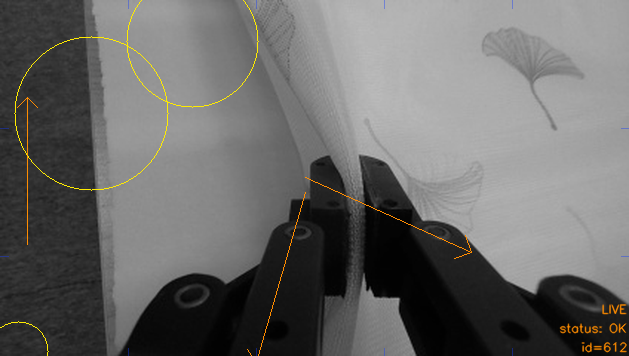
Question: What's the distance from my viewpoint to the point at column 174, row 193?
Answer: 12.2 centimetres

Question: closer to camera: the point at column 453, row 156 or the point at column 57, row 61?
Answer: the point at column 453, row 156

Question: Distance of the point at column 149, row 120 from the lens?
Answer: 12.6 centimetres

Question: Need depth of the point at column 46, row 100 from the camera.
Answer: 69.5 centimetres

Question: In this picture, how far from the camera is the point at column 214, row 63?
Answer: 12.9 centimetres

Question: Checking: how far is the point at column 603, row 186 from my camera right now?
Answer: 16.8 centimetres

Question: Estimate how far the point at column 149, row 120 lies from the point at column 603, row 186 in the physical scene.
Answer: 22.2 centimetres

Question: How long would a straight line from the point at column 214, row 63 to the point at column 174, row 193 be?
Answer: 5.4 centimetres

